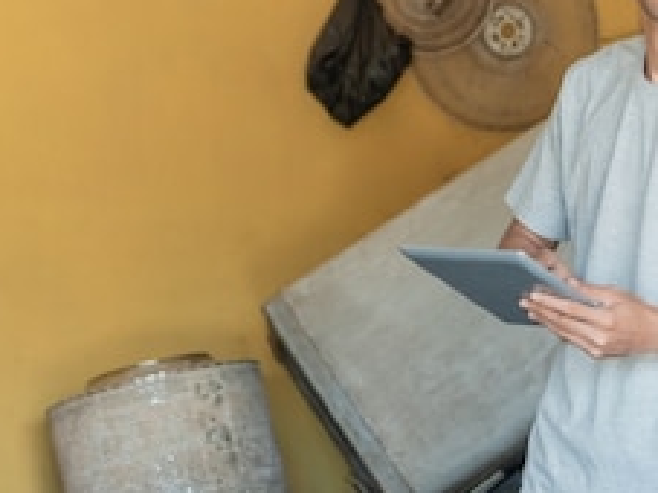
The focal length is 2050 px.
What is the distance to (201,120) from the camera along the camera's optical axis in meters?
5.90

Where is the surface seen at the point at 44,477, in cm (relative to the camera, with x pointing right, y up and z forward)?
(-82, -66, 586)

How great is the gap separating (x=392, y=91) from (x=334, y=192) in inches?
13.3

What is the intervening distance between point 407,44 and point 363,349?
3.53 feet

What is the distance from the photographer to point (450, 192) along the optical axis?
5246mm

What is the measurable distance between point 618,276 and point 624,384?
0.61 feet

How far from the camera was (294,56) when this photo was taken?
5.95 metres

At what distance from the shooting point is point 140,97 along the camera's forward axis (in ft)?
19.2

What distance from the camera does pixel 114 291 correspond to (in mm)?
5885

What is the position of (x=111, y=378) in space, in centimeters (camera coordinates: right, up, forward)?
(-57, -35, 537)

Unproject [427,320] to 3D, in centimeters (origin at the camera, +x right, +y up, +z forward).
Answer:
(25, -19, 519)

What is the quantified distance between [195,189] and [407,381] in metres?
1.06

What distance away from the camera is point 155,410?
17.4 ft

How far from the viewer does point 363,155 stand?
5.97 m

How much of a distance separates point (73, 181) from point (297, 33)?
78 centimetres

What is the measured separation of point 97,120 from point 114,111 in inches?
2.2

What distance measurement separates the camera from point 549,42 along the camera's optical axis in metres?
5.93

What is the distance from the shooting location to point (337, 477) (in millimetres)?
5995
